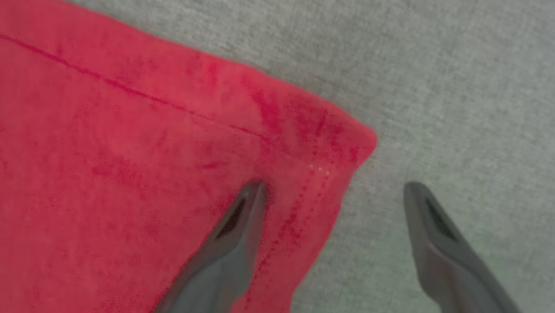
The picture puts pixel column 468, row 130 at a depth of 11.3 centimetres.
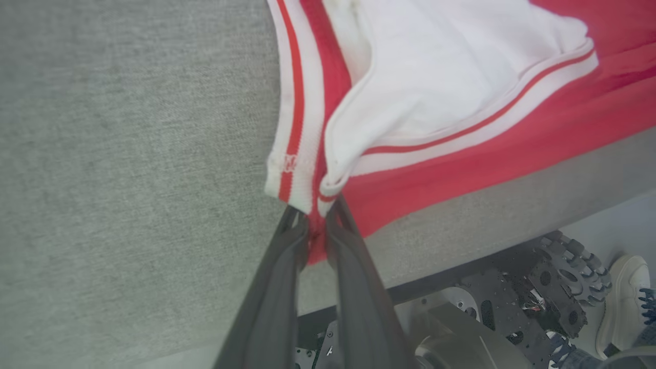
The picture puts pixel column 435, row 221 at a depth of 16.3 centimetres.
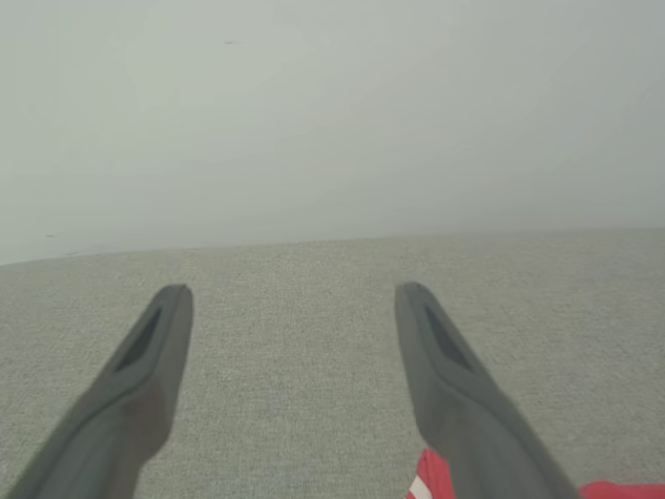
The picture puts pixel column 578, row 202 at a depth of 69.6 centimetres.
